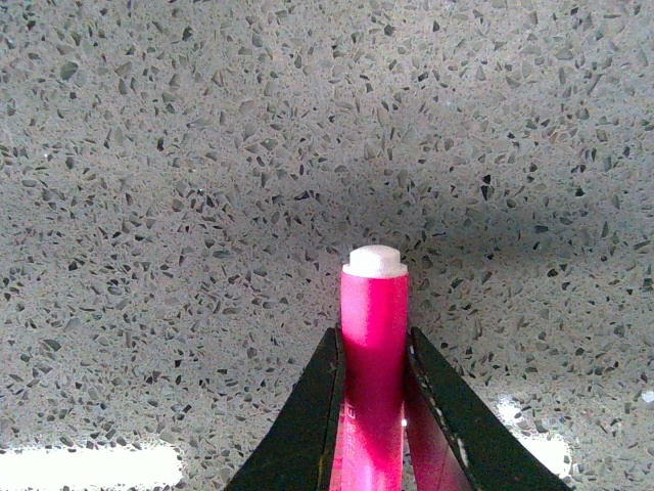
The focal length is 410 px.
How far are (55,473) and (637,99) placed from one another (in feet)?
0.57

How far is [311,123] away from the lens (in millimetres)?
95

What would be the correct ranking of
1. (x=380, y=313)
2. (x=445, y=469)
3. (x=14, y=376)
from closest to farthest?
1. (x=445, y=469)
2. (x=380, y=313)
3. (x=14, y=376)

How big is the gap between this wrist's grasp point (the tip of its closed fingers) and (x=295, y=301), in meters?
0.02

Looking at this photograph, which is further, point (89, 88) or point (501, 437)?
point (89, 88)

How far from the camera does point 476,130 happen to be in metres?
0.09

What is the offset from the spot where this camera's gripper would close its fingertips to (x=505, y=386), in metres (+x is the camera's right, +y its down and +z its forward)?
(0.037, 0.011, 0.001)

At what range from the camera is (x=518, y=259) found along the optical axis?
97 mm

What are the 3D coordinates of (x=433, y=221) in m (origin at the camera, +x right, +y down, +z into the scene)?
(0.025, -0.007, 0.097)

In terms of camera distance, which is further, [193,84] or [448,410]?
[193,84]

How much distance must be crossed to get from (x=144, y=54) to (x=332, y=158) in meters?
0.05

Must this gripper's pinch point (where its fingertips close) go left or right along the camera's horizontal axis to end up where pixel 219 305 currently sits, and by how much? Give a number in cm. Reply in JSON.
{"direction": "left", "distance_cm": 3.5}

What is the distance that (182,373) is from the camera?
10.4cm

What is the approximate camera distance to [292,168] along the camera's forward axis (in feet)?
0.32

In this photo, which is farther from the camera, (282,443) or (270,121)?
(270,121)

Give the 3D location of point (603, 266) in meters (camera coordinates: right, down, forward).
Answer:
(0.066, 0.004, 0.097)

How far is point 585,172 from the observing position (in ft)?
0.31

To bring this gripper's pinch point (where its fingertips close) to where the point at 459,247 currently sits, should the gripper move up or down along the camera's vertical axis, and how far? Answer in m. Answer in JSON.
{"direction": "up", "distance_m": 0.023}

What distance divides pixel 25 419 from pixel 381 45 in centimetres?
13.2

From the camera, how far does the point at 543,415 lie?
0.10 metres

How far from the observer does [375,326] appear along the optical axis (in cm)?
8.6

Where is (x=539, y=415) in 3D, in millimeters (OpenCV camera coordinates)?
(53, 42, 102)

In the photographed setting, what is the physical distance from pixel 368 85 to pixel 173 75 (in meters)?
0.05

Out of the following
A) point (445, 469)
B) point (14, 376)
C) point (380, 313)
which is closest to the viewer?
point (445, 469)

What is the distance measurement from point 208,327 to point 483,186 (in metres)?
0.07

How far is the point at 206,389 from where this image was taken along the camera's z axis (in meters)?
0.10
